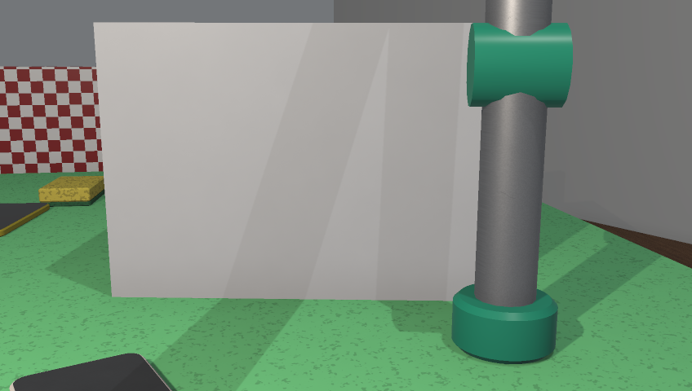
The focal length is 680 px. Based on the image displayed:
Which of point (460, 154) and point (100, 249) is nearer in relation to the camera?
point (460, 154)

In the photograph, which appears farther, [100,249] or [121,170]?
[100,249]

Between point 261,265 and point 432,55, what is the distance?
0.703 feet

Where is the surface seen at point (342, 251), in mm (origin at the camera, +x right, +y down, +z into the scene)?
(-3, 45, 549)

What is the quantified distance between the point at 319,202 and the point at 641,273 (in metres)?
0.313

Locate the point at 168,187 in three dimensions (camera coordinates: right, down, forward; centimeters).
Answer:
(-14.1, -0.6, 54.3)

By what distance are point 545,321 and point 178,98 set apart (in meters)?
0.315

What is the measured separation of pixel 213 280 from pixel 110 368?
0.152 meters

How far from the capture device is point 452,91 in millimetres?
522

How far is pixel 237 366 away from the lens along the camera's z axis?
17.13 inches

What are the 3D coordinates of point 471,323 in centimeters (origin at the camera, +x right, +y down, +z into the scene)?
(8.1, 8.3, 44.2)

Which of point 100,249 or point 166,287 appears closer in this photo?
point 166,287

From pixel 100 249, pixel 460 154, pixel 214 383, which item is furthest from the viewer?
pixel 100 249

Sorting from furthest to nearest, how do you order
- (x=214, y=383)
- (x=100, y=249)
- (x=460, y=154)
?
(x=100, y=249), (x=460, y=154), (x=214, y=383)

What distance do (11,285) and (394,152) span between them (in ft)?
1.152

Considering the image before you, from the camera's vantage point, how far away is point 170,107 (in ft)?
1.741

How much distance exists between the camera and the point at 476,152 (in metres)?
0.531

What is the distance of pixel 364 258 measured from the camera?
0.550m

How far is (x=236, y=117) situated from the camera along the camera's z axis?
531 mm

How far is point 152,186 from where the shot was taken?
0.543 m

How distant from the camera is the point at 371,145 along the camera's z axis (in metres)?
0.532

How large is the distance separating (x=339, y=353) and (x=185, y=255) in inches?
6.70

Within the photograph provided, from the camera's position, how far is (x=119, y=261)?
556 mm
